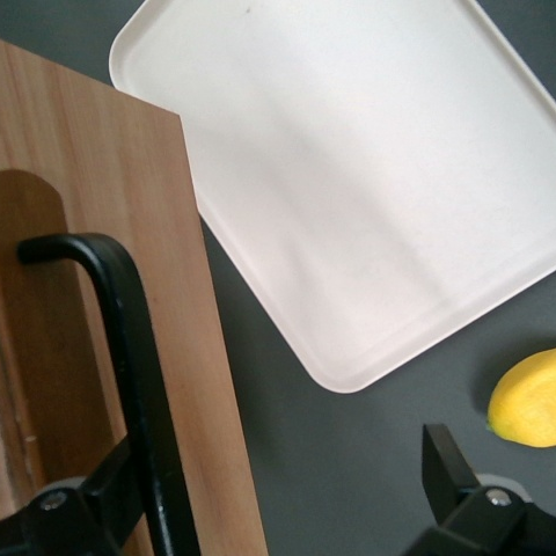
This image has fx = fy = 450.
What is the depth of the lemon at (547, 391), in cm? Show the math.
Actual size ≈ 6.7 cm
Edge pixels: (547, 350), (547, 447)
Apparent size = 447 − 350 = 97 px
Distance from the camera = focal length × actual size ÷ apparent size = 450 × 6.7 ÷ 97 = 31.1 cm
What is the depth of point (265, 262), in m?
0.395
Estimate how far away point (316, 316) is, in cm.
38.8
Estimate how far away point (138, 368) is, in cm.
11.9
